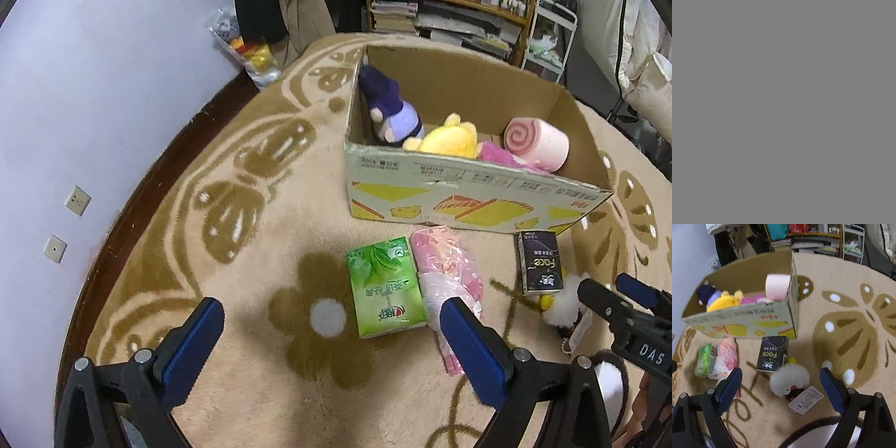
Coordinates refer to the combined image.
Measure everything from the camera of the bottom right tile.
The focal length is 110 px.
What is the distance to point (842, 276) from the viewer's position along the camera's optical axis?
0.862 ft

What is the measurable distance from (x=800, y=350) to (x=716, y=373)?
174 millimetres

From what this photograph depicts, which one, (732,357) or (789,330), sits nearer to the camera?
(789,330)

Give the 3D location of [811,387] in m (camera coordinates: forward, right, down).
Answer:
(0.144, 0.041, 0.075)

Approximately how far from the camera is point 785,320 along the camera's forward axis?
5.82 inches

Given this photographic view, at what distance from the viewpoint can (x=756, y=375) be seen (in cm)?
19.2

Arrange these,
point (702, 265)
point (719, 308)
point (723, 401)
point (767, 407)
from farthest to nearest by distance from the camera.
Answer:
1. point (702, 265)
2. point (719, 308)
3. point (767, 407)
4. point (723, 401)

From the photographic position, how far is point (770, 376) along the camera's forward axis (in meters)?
0.19

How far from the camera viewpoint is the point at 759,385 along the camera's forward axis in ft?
0.59

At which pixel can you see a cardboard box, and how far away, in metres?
(746, 326), 0.170 metres

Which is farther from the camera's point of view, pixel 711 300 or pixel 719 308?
pixel 711 300

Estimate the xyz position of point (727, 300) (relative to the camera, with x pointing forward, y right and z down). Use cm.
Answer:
(19.6, -11.8, -7.4)

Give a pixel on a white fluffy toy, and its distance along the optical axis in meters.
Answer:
[790,382], 0.146 meters

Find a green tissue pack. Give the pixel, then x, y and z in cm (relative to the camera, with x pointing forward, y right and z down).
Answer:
[704,358], at (19.1, -17.5, 4.9)

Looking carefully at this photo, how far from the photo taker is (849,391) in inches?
2.61

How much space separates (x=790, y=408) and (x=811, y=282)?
29.8 centimetres

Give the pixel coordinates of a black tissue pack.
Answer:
(773, 354)

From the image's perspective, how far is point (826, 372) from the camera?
0.308ft

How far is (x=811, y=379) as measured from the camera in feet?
0.56

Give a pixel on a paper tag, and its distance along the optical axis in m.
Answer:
(806, 399), 0.146 m

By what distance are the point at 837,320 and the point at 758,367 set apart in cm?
17.7

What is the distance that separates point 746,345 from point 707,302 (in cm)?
15.1
